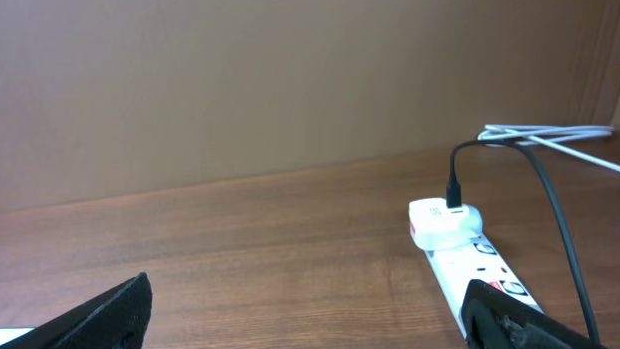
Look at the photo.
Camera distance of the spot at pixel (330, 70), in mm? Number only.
558
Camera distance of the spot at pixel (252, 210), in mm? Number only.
520
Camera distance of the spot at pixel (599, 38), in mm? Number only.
537
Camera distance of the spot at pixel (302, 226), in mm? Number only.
457
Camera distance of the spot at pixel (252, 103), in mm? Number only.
581
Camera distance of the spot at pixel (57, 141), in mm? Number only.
609
